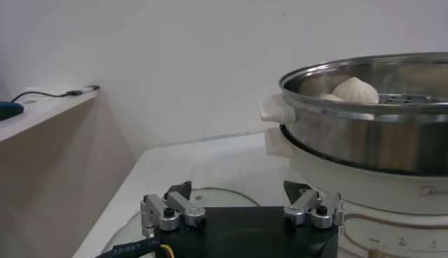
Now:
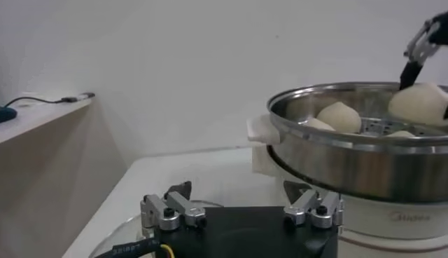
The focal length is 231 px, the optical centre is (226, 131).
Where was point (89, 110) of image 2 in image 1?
[95, 102]
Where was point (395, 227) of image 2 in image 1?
[425, 203]
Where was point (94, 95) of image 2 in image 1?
[99, 88]
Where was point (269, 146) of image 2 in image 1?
[283, 126]
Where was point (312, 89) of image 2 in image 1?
[326, 66]
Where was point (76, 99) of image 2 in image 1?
[81, 92]
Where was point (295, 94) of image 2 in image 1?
[307, 73]
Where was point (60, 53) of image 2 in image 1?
[62, 46]
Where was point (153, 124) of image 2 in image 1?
[160, 114]
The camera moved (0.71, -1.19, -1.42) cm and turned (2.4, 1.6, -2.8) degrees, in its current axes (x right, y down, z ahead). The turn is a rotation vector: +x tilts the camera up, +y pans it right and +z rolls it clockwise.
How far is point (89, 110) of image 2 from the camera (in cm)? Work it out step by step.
Same point in image 1: (95, 102)
Lens distortion: small
Without the rotation = (95, 102) rotated by (-2.4, -1.6, 2.8) degrees = (88, 105)
Shift in y = 105 − 110 = -5 px, too small to triangulate
Depth ≈ 68.6 cm
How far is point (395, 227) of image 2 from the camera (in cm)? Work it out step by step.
Same point in image 1: (425, 203)
Lens distortion: small
Without the rotation = (425, 203) rotated by (-2.4, -1.6, 2.8) degrees = (413, 221)
Shift in x = 413 − 395 = 18 px
Pixels from centre = 413 − 226 = 187 px
Depth = (focal length × move right − pixels from centre × move ahead) ÷ shift = (231 × 0.71 − 187 × (-1.42)) ÷ 18 = (164.01 − (-265.54)) ÷ 18 = 429.55 ÷ 18 = 23.9 cm
